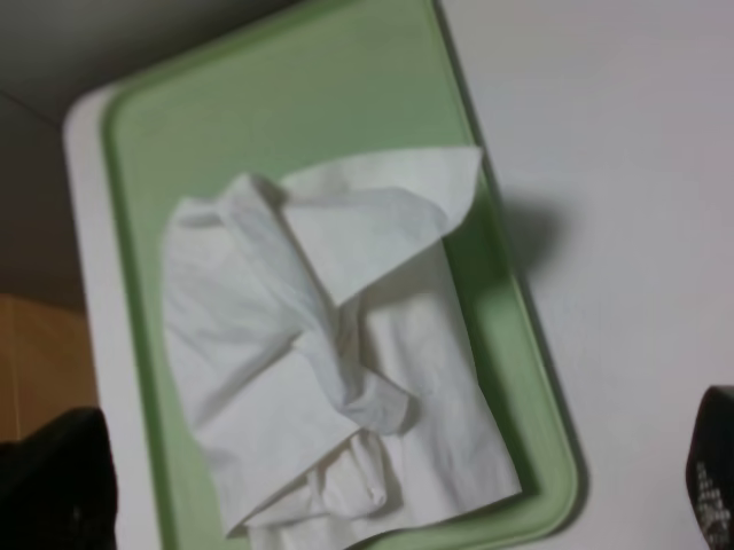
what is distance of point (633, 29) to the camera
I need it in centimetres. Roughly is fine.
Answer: around 39 cm
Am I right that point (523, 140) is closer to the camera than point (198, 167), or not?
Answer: yep
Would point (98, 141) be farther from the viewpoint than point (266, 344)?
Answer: yep
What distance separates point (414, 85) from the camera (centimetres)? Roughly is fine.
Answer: around 43 cm
